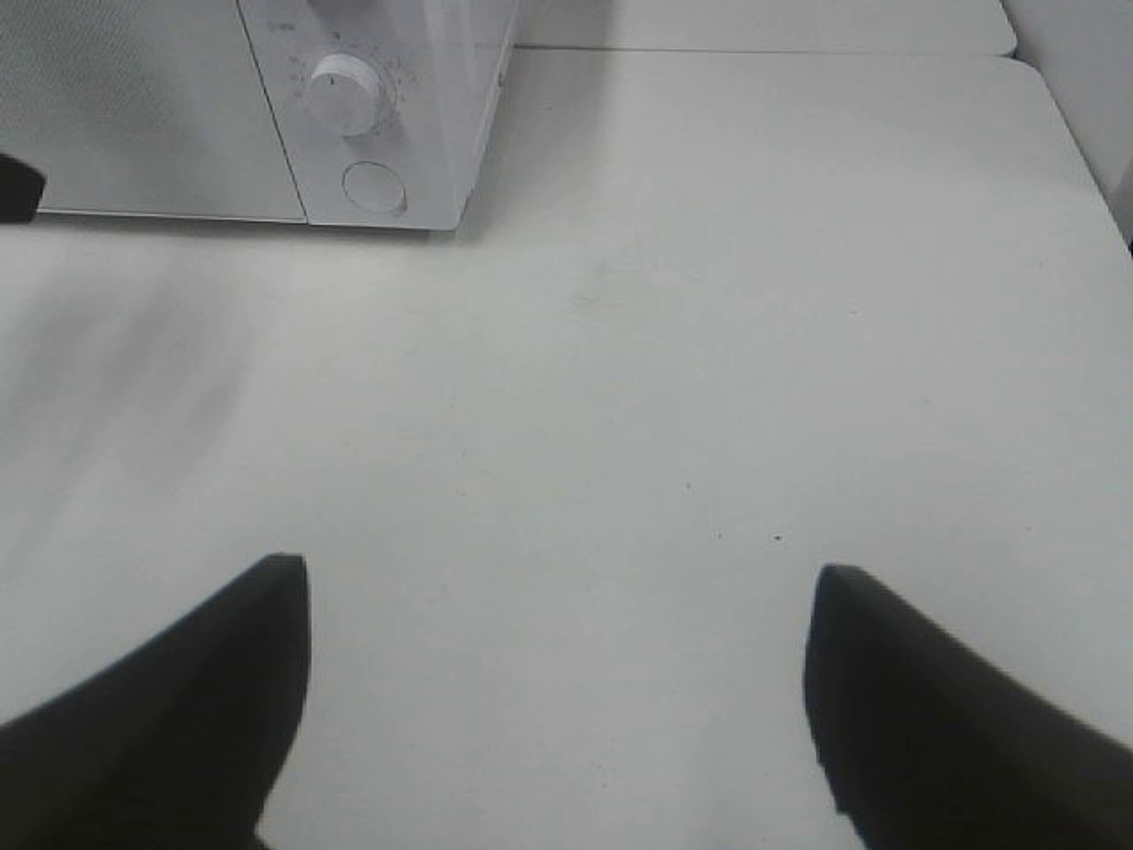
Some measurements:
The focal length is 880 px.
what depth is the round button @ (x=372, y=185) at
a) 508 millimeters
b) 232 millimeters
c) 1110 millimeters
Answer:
a)
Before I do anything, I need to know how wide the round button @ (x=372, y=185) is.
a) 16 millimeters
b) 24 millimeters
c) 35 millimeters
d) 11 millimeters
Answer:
c)
